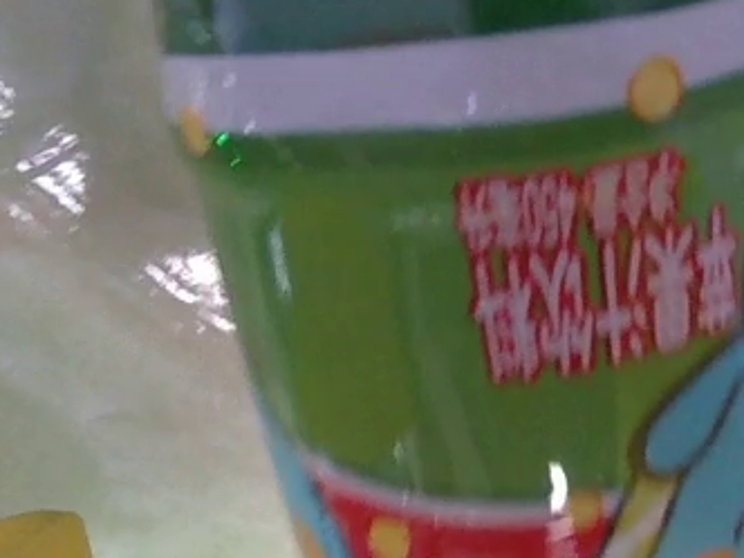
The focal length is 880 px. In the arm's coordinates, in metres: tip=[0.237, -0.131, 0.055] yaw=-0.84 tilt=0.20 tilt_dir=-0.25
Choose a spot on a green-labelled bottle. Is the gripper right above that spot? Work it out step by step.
Green-labelled bottle: pixel (507, 319)
Spot straight below the gripper: (471, 505)
Gap right in the picture ≈ 0.000 m
Gap up in the picture ≈ 0.033 m
Picture right, in the arm's axes = (cos(yaw), sin(yaw)) = (cos(-0.84), sin(-0.84)) = (0.667, -0.745)
Picture up, in the arm's axes = (-sin(yaw), cos(yaw)) = (0.745, 0.667)
Move = gap right × picture right + gap up × picture up = 0.000 × (0.667, -0.745) + 0.033 × (0.745, 0.667) = (0.025, 0.022) m
New position = tip + move = (0.237, -0.131) + (0.025, 0.022) = (0.262, -0.109) m
Distance to move = √(0.025² + 0.022²) = 0.033 m
Lined up (within 0.02 m)? 0.033 ≥ 0.02, so no
